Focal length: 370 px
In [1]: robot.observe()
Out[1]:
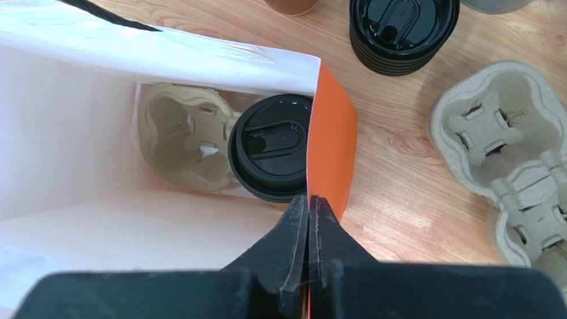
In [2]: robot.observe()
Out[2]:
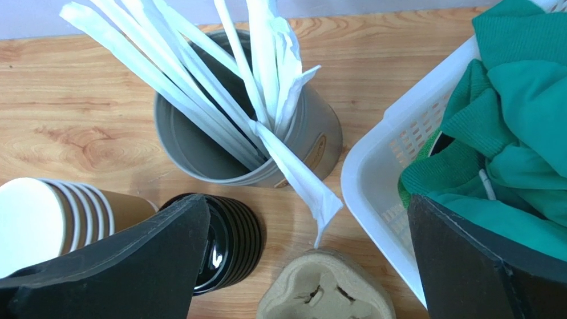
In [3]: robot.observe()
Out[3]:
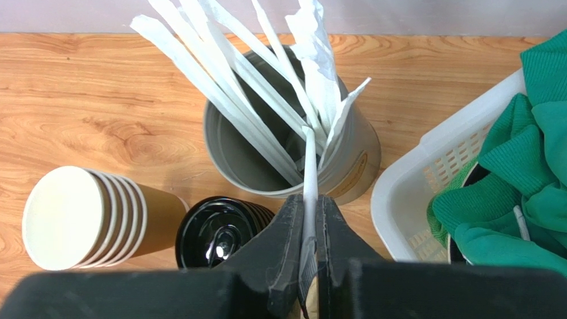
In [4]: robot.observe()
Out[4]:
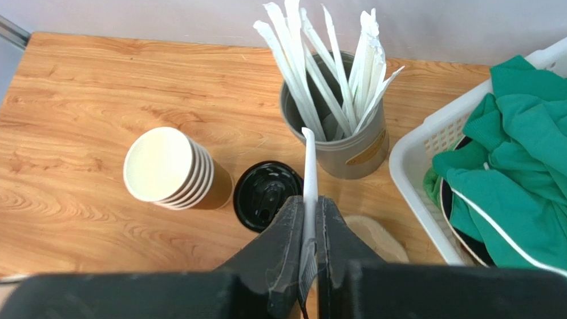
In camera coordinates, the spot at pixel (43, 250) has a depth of 63.1 cm.
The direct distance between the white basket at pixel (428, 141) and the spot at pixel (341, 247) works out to 33.6 cm.
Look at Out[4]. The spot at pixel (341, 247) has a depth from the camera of 9.0 cm.
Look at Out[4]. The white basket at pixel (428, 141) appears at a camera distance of 39.1 cm.
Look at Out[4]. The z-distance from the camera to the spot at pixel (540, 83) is 32.6 cm.
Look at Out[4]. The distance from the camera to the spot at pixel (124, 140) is 64.3 cm.
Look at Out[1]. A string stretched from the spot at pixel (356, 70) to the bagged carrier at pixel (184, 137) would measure 19.4 cm.
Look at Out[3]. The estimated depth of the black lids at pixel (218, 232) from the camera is 35.3 cm.
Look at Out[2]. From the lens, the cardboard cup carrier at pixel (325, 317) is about 33.8 cm away.
